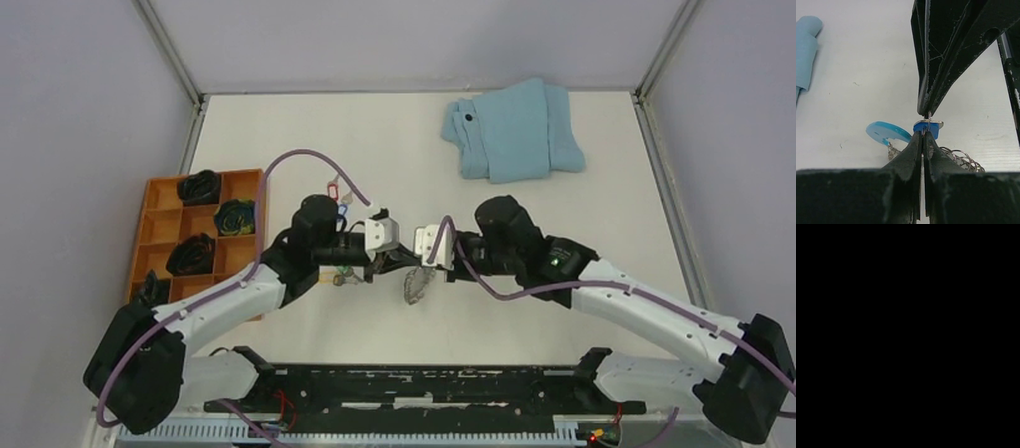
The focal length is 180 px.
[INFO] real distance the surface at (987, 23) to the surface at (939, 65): 3.3 cm
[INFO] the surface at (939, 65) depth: 10.5 cm
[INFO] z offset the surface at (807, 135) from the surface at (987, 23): 27.7 cm
